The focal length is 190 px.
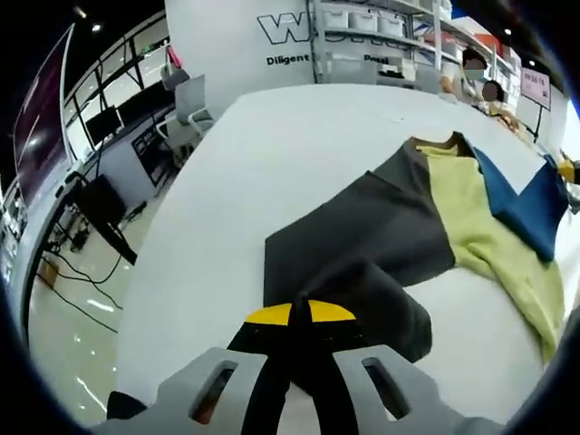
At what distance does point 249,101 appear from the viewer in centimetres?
62.8

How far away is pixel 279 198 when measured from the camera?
21.4cm

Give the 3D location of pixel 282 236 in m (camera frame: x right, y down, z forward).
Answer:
(-0.011, 0.016, 0.167)

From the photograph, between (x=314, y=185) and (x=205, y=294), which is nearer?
(x=205, y=294)

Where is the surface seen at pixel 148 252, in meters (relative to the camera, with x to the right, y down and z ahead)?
(-0.178, 0.043, 0.182)

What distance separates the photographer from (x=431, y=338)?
3.61 inches

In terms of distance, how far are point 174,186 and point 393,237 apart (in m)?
0.316

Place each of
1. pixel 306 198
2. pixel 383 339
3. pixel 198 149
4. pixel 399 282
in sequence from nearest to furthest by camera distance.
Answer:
pixel 383 339 < pixel 399 282 < pixel 306 198 < pixel 198 149

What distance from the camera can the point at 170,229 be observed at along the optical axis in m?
0.203

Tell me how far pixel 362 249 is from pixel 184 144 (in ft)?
5.737

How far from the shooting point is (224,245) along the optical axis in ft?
0.586

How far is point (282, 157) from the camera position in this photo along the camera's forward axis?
27.7 centimetres

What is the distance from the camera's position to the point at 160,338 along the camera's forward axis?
11.3 cm

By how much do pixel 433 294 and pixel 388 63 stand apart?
9.777 ft

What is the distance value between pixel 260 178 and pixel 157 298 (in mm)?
191

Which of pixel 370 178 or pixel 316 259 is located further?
pixel 370 178

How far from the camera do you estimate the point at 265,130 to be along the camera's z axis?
0.365m

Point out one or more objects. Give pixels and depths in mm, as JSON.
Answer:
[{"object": "white desk", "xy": [264, 172], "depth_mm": 255}]
